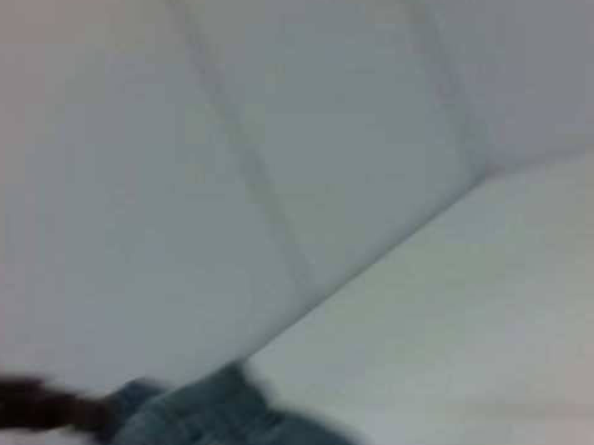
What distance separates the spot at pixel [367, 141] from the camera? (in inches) Around 40.2 inches.
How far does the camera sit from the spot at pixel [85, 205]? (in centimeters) Maybe 80.4 centimeters.
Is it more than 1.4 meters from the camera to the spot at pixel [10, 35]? No
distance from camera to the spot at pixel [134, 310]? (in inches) It's 32.7 inches away.
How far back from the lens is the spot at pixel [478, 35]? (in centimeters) Its depth is about 103.0 centimeters.
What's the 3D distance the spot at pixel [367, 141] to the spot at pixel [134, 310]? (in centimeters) Close to 39.1 centimeters.
